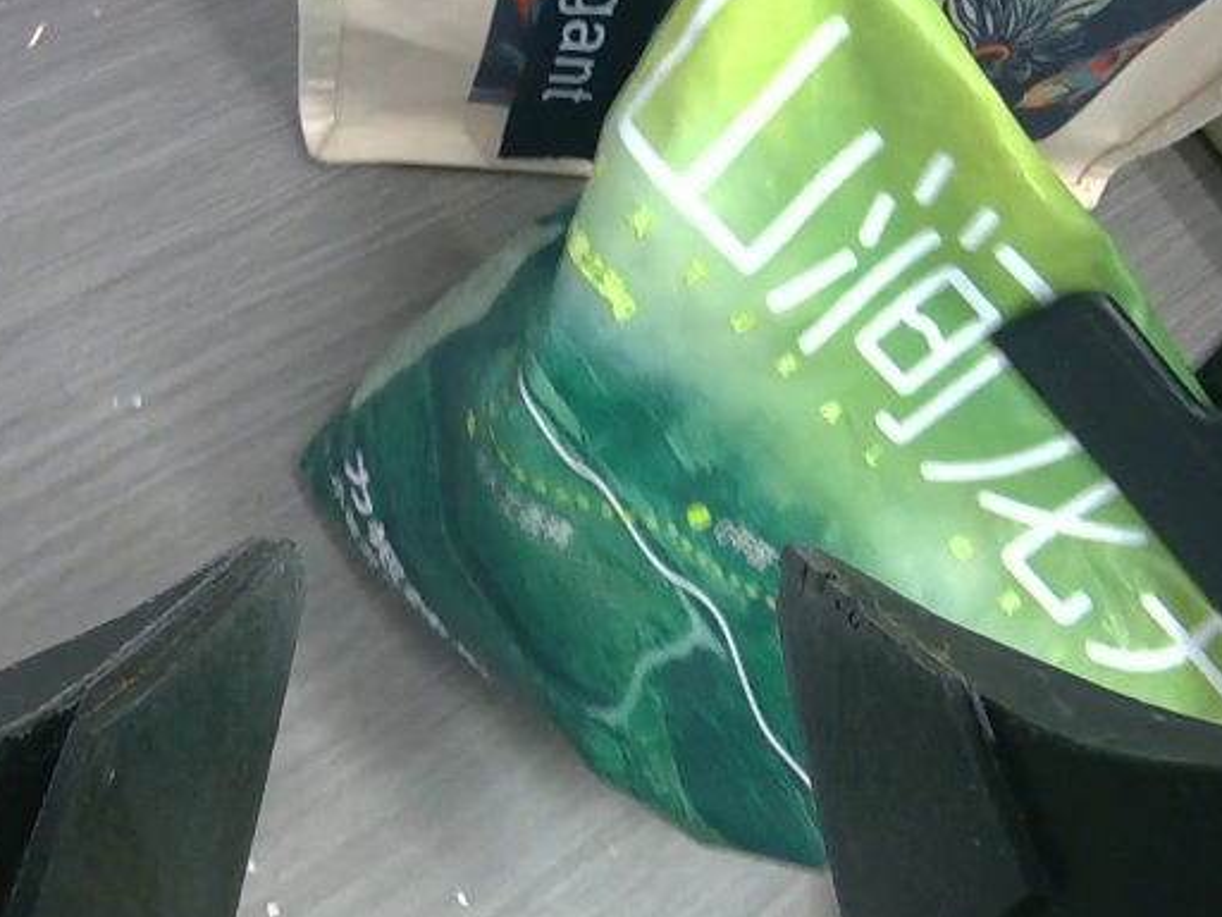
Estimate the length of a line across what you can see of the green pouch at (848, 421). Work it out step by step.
True size ≈ 15.3 cm
Edges: (495, 676), (1106, 237)
Apparent size = √((1106 − 495)² + (676 − 237)²) = 752 px
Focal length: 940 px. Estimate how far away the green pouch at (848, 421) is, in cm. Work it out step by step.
Distance = focal length × true size / apparent size = 940 × 15.3 / 752 = 19.1 cm
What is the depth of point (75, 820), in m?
0.079
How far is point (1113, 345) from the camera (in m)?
0.165
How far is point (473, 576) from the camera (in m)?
0.209
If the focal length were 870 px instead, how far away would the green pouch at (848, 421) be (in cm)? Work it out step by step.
Distance = focal length × true size / apparent size = 870 × 15.3 / 752 = 17.7 cm
